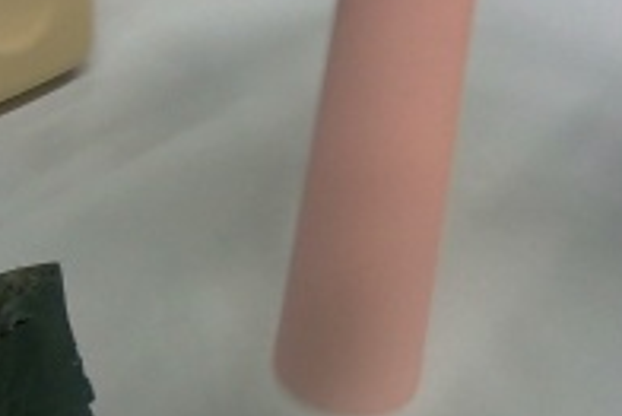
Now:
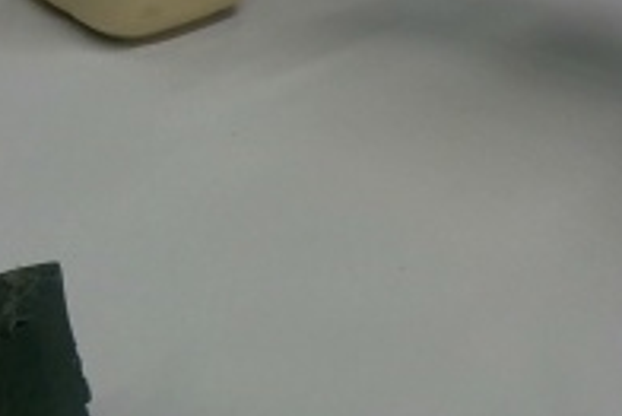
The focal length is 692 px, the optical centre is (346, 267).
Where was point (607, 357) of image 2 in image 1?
out of view
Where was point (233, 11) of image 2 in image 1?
[77, 71]
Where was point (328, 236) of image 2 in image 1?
[166, 411]
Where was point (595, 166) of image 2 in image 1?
[502, 269]
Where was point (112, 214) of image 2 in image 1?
out of view
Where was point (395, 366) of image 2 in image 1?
out of view
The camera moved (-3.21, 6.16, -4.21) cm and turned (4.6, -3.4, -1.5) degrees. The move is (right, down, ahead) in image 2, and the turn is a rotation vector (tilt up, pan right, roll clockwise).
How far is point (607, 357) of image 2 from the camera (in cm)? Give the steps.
Same point in image 1: out of view, so can't triangulate
Depth by eye ≈ 20.6 cm
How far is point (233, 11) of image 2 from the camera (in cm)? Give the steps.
Same point in image 1: (77, 71)
Lens distortion: small
With the camera's turn undone = (77, 71) rotated by (-4.6, 3.4, 1.5) degrees = (132, 127)
Parallax in y = 127 − 11 = 116 px
Pixels from centre = 127 − 267 = -140 px
Depth = (focal length × move down − pixels from centre × move ahead) ÷ parallax = (692 × 6.16 − (-140) × (-4.21)) ÷ 116 = (4262.72 − 589.4) ÷ 116 = 3673.32 ÷ 116 = 31.7 cm
